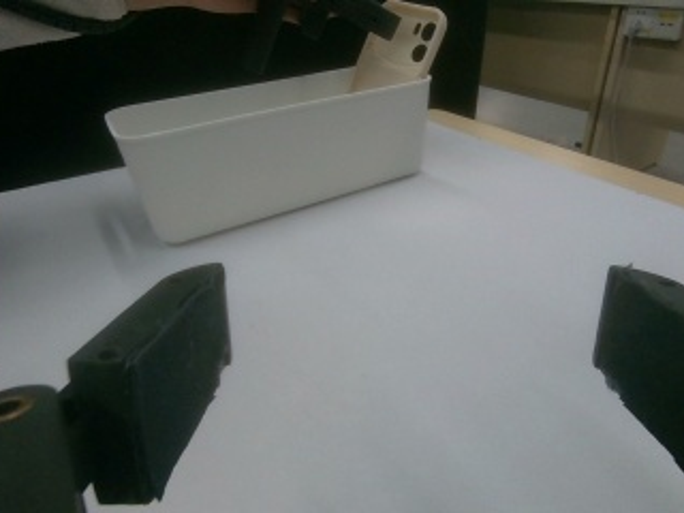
Looking at this photo, is point (430, 133) farther from the camera than point (623, 219)? Yes.
Which of these is closer to the viewer: point (443, 240) or point (486, 84)? Point (443, 240).
Give me the direct distance from point (464, 255) to point (486, 84). No need to be exact. It comes to 1853 mm.
